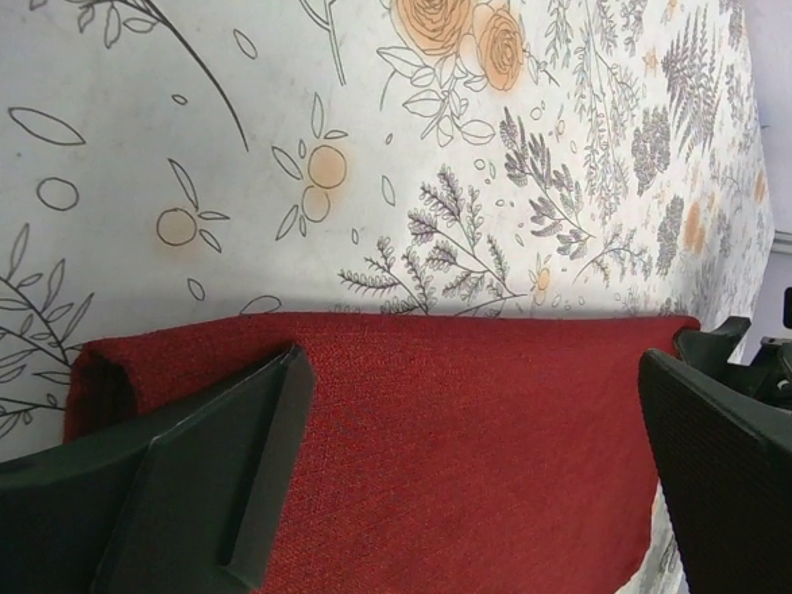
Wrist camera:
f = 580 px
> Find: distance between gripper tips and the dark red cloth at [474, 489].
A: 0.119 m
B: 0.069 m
A
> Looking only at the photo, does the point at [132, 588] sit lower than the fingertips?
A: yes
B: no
A
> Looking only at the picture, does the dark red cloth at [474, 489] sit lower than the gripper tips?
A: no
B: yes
B
